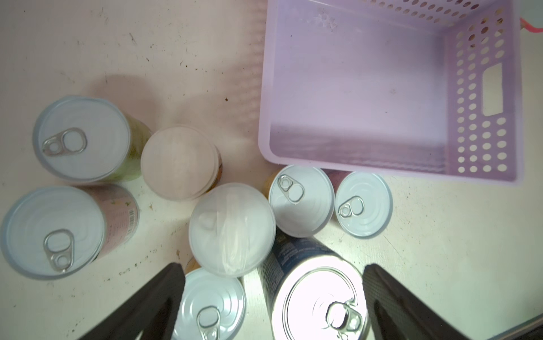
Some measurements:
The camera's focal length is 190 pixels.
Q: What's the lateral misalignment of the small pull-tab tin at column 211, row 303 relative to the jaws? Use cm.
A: left 5.8cm
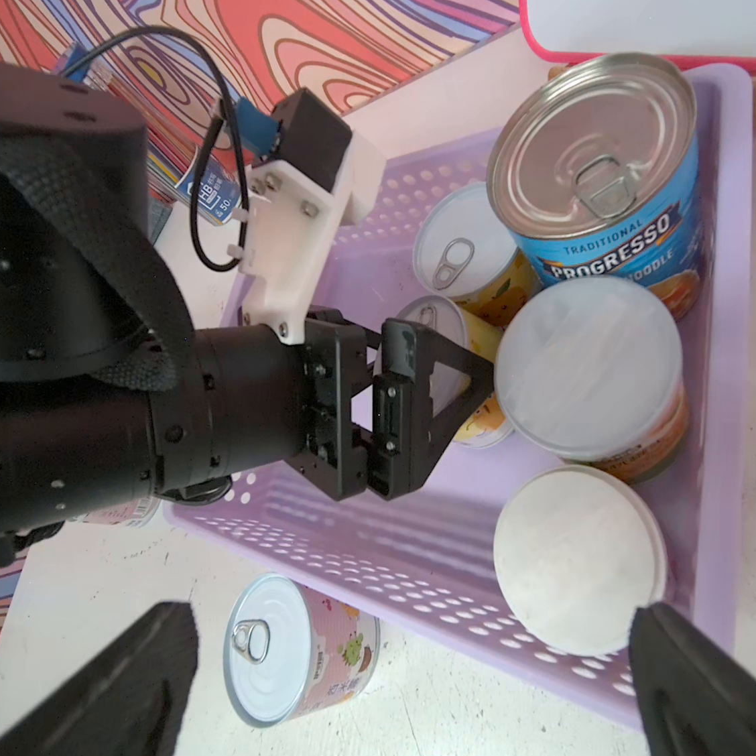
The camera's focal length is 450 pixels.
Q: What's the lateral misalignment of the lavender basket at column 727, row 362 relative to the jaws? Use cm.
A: right 11.3cm
